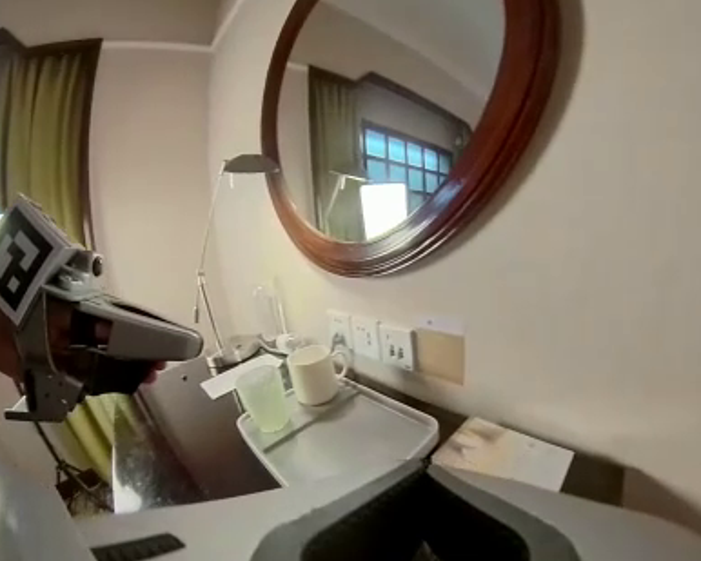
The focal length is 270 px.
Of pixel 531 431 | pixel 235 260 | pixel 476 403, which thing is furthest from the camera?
pixel 235 260

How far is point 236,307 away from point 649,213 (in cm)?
151.0

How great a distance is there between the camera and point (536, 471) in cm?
24.2

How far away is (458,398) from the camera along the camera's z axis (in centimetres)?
43.1

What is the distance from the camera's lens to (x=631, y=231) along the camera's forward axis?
7.97 inches

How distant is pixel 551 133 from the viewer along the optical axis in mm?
261

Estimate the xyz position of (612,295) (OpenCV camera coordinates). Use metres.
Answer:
(0.299, 0.006, 0.225)

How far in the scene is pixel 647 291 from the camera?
0.629 ft

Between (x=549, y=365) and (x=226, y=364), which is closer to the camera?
(x=549, y=365)

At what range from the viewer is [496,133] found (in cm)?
29.5

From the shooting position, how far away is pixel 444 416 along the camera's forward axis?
1.415 feet

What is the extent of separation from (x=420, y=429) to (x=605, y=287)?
0.342 metres

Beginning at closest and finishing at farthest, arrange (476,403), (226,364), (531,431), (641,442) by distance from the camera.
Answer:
1. (641,442)
2. (531,431)
3. (476,403)
4. (226,364)

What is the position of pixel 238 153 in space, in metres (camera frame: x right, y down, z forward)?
(-0.443, -0.491, 1.053)

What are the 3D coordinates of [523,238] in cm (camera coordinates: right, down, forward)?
(22.0, -6.1, 31.0)

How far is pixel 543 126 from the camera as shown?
0.873ft

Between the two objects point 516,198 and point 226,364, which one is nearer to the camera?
point 516,198

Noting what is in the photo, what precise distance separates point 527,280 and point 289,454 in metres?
0.443

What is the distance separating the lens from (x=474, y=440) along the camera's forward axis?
0.330 m

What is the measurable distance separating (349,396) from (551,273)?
1.386 feet

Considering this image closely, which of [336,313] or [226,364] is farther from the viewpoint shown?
[226,364]

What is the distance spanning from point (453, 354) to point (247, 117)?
1.050 metres

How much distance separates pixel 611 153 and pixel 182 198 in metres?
1.603
